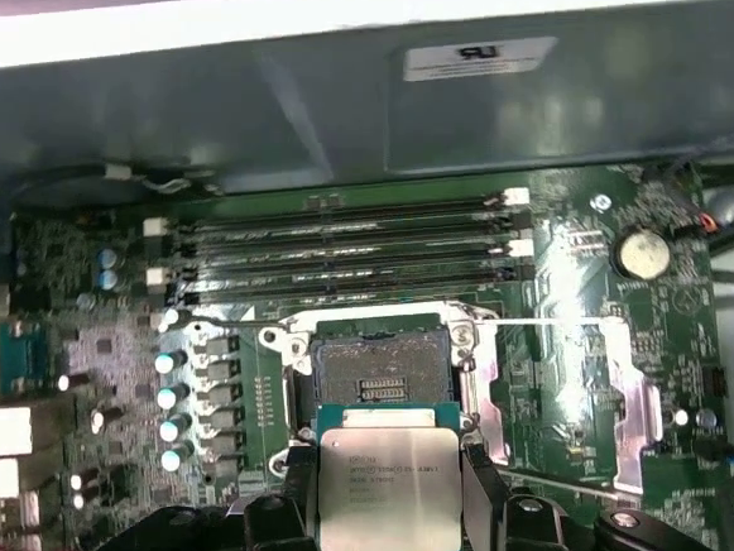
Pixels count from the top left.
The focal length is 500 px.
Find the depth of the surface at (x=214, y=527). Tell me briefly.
The camera is separated from the surface at (x=214, y=527) by 10.5 centimetres.

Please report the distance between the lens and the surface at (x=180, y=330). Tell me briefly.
Looking through the camera, the surface at (x=180, y=330) is about 22.0 centimetres away.

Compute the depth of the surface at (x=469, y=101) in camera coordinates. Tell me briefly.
The surface at (x=469, y=101) lies at roughly 13.4 centimetres from the camera.

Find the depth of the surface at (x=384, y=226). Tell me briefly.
In camera coordinates, the surface at (x=384, y=226) has a depth of 21.6 centimetres.

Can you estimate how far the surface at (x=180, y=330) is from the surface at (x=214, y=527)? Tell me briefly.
Measured point to point, the surface at (x=214, y=527) and the surface at (x=180, y=330) are 12.8 centimetres apart.

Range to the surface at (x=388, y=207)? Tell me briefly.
Relative to the camera, the surface at (x=388, y=207) sits at a depth of 21.6 centimetres.

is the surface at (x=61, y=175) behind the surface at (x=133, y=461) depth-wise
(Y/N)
N

